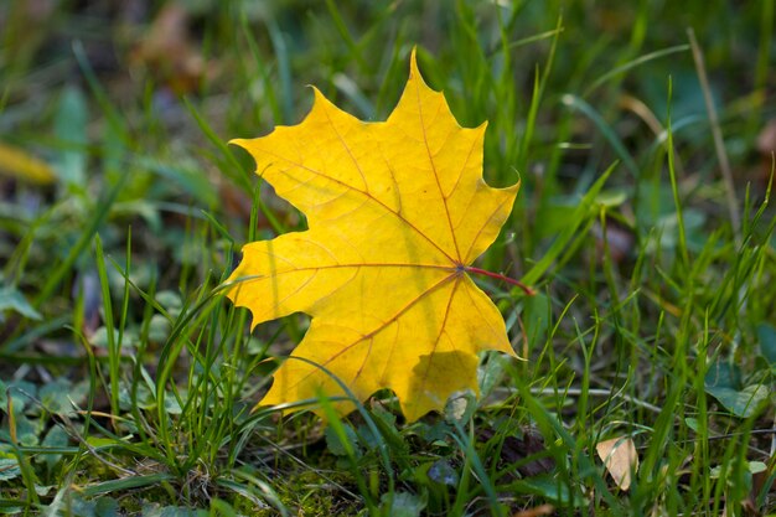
Operator: Could you tell me how long the dried leaf fragment at pixel (619, 459) is in the real world (cm)? Answer in JSON.
Robot: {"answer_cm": 1.7}
Operator: Tell me how wide the dried leaf fragment at pixel (619, 459) is. Report lengths in cm. Answer in JSON.
Robot: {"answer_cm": 1.2}
Operator: How wide is the leaf stem where the fingers would close on it (cm)? Answer in JSON.
Robot: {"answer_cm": 0.2}
Operator: How much length does the yellow maple leaf at pixel (379, 252) have (cm)? Answer in JSON.
Robot: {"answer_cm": 12.5}
Operator: Estimate depth: the leaf stem. Report lengths in cm. Answer in JSON.
Robot: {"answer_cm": 42.3}
Operator: What's the distance to the dried leaf fragment at pixel (619, 459) from the camera position (cm)? Answer in JSON.
Robot: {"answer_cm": 41.0}
Operator: I'd like the distance from the camera to the yellow maple leaf at pixel (379, 252). Report lengths in cm. Answer in JSON.
Robot: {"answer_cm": 42.1}
